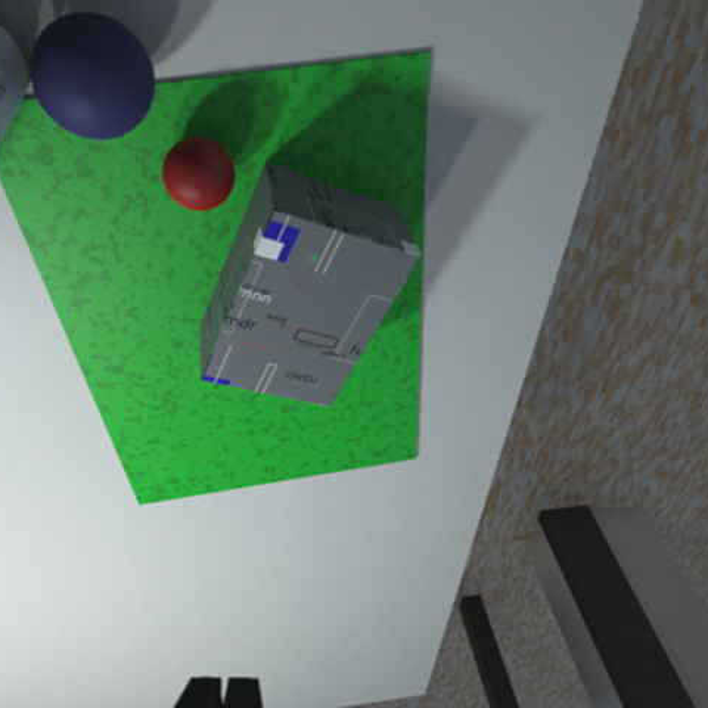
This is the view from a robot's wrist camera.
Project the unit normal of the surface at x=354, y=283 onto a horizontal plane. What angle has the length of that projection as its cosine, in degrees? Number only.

90

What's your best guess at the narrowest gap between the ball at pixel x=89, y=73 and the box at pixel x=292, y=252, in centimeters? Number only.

7.3

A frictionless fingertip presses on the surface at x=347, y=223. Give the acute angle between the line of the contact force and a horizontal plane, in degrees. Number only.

0

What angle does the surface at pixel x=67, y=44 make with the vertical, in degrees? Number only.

40

